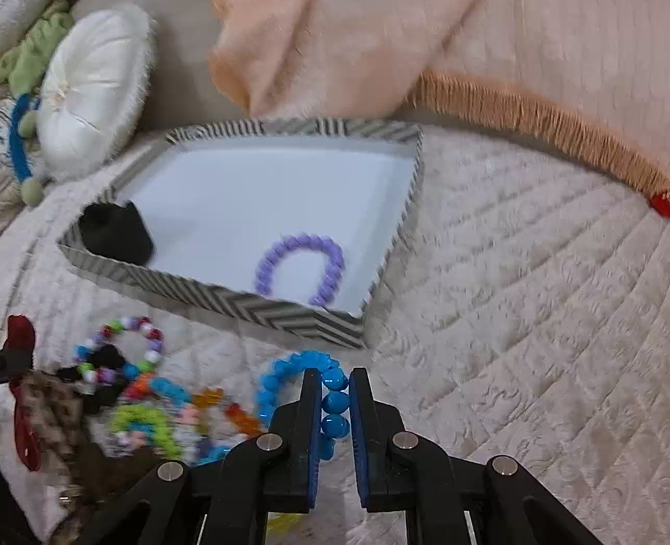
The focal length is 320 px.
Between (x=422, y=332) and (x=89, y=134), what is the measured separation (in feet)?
1.97

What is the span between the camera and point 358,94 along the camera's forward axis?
14.33 inches

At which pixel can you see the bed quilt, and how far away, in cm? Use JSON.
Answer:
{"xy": [534, 318], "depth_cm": 17.8}

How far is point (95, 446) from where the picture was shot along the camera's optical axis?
11.8cm

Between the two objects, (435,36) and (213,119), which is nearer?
(435,36)

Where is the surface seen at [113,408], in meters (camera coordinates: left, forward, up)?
(0.140, 0.155, -0.083)

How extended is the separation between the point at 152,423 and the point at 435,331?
0.562 feet

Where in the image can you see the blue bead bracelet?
(297, 386)

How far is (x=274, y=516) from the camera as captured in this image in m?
0.11

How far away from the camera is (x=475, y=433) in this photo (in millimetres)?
138

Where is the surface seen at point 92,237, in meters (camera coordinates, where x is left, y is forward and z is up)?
(0.218, 0.230, 0.037)

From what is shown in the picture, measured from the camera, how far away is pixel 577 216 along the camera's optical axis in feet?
0.79

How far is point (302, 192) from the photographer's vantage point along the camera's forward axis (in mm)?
286

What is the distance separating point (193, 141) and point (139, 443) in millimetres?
377

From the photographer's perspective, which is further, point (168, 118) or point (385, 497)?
point (168, 118)

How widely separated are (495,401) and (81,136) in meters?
0.68

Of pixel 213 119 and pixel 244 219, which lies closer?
pixel 244 219

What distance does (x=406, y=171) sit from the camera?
294 millimetres

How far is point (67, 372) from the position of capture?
166 millimetres
